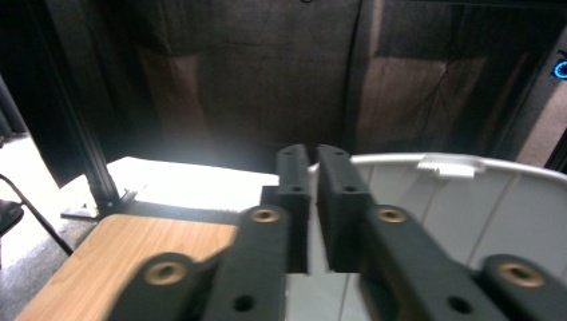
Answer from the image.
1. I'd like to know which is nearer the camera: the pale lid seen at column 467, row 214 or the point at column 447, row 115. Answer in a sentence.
It looks like the pale lid seen at column 467, row 214 is nearer.
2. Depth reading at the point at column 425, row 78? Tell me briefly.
Approximately 113.3 centimeters.
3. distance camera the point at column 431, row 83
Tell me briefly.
Roughly 114.2 centimeters.
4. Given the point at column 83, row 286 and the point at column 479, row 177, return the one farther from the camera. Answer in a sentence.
The point at column 83, row 286 is deeper.
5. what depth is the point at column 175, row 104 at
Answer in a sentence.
The depth is 134.0 centimeters.
